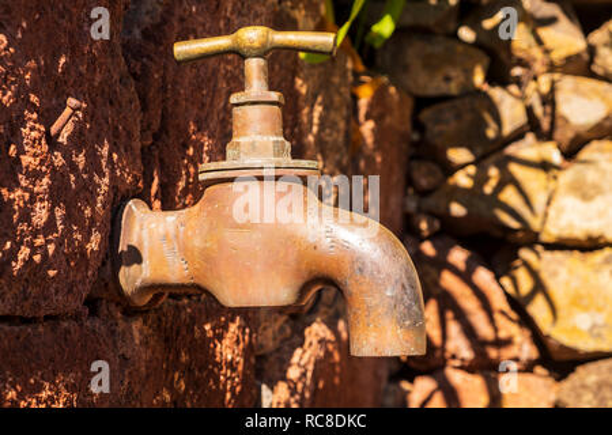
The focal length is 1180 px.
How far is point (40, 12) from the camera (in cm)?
41.0
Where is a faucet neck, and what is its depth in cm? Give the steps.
Location: (257, 118)
Edges: (255, 57), (259, 161)
Size in the image = sqrt((259 - 255)^2 + (161 - 57)^2) = 104 px
Real size: about 3.9 cm
Depth = focal length * real size / size in the image = 1180 * 3.9 / 104 = 44.2 cm
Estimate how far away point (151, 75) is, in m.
0.484
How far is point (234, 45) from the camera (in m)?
0.443
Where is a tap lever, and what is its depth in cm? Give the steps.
Location: (256, 44)
Edges: (174, 48), (335, 38)
Size in the image = sqrt((335 - 174)^2 + (48 - 38)^2) = 161 px
Real size: about 6.0 cm
Depth = focal length * real size / size in the image = 1180 * 6.0 / 161 = 44.0 cm
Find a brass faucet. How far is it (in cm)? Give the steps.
Location: (269, 242)
Edges: (174, 46), (395, 354)
Size in the image = sqrt((395 - 174)^2 + (354 - 46)^2) = 379 px
Real size: about 14.3 cm
Depth = focal length * real size / size in the image = 1180 * 14.3 / 379 = 44.5 cm
